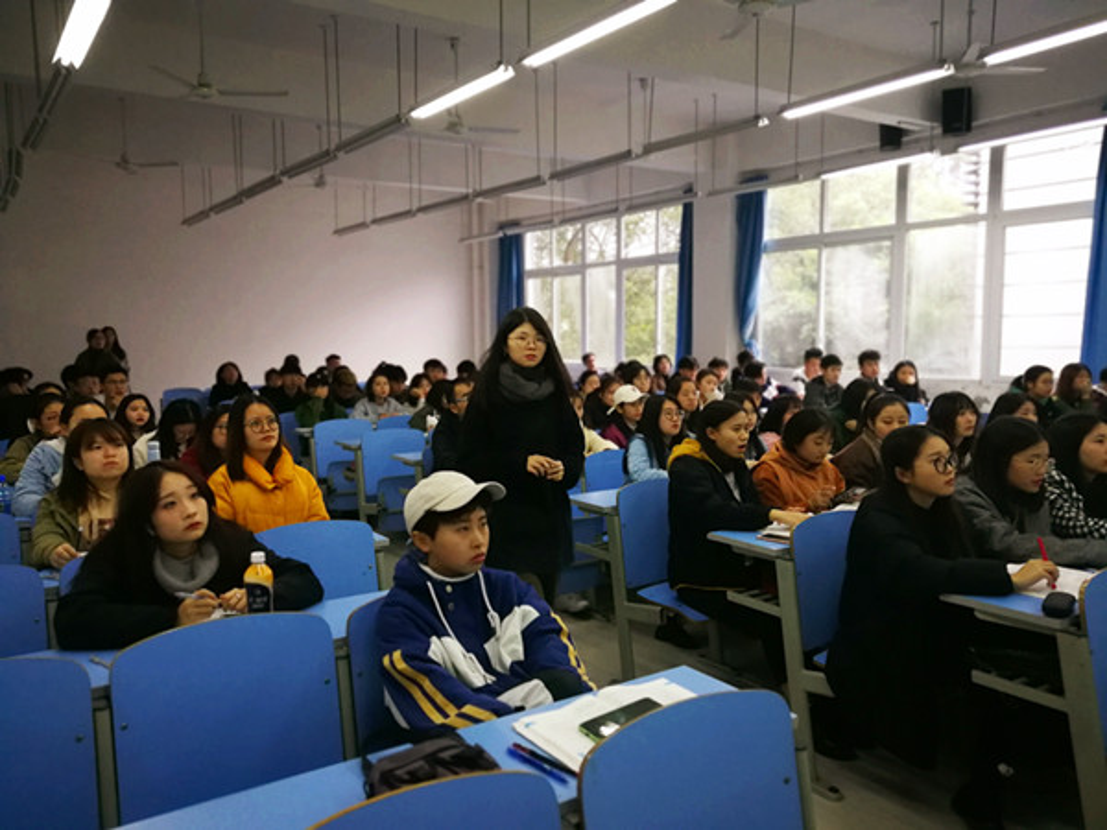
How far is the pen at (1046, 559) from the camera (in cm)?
250.7
